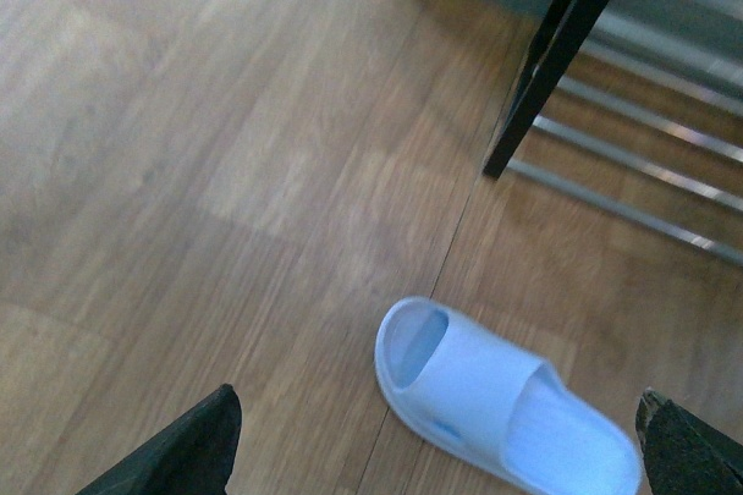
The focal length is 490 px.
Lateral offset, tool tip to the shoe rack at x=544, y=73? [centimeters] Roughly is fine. right by 11
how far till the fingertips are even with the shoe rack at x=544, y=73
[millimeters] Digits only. 337
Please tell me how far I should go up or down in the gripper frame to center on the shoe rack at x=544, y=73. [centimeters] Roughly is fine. up by 3
